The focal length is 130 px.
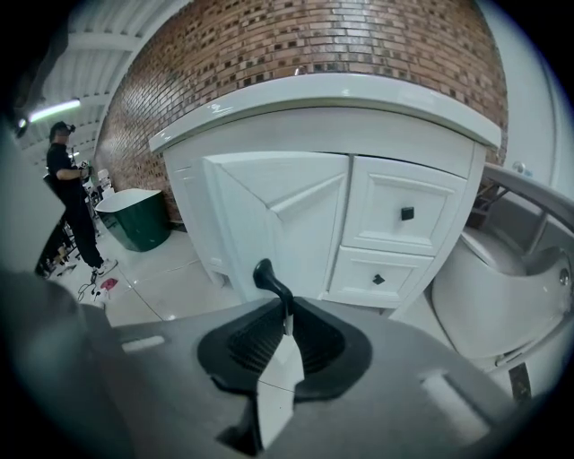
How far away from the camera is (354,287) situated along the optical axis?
1.210ft

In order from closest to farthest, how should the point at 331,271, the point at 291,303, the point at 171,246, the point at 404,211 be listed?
the point at 291,303 → the point at 404,211 → the point at 331,271 → the point at 171,246

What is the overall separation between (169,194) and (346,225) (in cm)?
158.2

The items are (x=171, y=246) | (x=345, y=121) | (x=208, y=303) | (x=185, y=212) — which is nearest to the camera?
(x=345, y=121)

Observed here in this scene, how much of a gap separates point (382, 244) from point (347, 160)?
20.8 cm

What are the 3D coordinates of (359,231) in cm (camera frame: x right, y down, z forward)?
(15.7, 0.7, 28.5)

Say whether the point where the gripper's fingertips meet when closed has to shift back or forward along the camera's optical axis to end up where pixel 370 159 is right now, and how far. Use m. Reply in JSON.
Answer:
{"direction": "forward", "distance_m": 0.099}

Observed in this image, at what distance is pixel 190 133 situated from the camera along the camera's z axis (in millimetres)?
264

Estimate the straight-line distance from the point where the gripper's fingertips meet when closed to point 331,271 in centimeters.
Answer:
29.2

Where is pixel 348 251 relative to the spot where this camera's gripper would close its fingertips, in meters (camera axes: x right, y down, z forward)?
(0.150, 0.003, 0.205)

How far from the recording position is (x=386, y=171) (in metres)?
0.207

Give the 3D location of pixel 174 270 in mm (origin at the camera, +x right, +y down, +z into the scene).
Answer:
(-788, 282, 718)

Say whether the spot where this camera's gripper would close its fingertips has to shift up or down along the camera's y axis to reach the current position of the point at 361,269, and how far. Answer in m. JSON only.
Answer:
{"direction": "down", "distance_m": 0.057}

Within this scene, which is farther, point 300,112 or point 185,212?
point 185,212

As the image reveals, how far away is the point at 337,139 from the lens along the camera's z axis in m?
0.205

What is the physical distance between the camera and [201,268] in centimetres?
72.7

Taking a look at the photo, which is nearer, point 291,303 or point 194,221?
point 291,303

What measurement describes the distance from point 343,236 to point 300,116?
0.264m

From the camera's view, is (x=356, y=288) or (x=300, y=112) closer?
(x=300, y=112)

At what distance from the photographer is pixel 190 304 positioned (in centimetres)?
53.3

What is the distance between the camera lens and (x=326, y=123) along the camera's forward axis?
19.4cm

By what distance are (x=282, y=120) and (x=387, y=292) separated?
1.772 ft

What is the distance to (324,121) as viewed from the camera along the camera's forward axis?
193 mm

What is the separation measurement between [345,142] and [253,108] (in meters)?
0.189

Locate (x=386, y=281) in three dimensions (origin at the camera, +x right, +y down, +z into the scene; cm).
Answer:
(28.2, 15.7, 33.0)

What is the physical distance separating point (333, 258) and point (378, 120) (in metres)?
0.315

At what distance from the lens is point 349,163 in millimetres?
227
